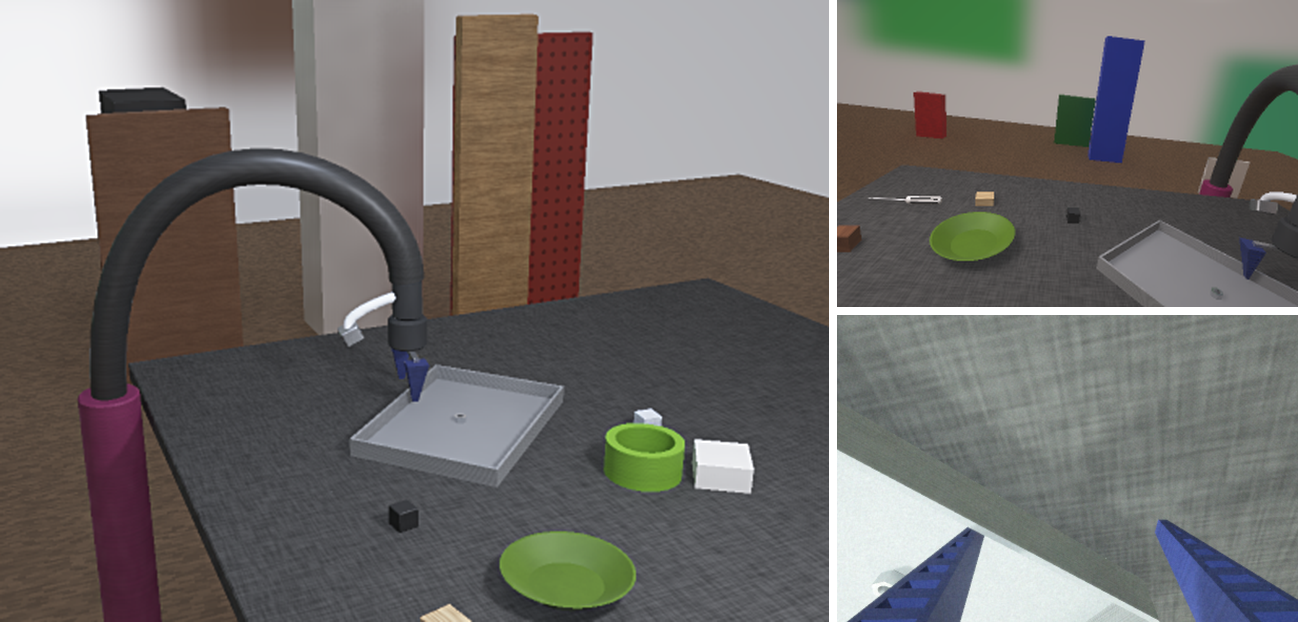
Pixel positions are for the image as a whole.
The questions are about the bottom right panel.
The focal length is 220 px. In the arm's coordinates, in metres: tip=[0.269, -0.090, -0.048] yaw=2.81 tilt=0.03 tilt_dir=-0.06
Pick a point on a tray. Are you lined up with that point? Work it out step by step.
Tray: at (901, 532)
Spot straight below the gripper: (1069, 514)
Error right in the image: about -0.098 m
Error up in the image: about -0.010 m
Image right, in the arm's axes = (cos(yaw), sin(yaw)) = (cos(2.81), sin(2.81)) = (-0.946, 0.326)
Image up, in the arm's axes = (-sin(yaw), cos(yaw)) = (-0.326, -0.946)
Move = error right * image right + error up * image up = -0.098 * (-0.946, 0.326) + (-0.010) * (-0.326, -0.946) = (0.096, -0.022) m
Goal = tip + move = (0.269, -0.090) + (0.096, -0.022) = (0.365, -0.112) m
Length of the move = sqrt(0.096^2 + (-0.022)^2) = 0.098 m
Lined up (within 0.02 m)? 0.098 >= 0.02, so no
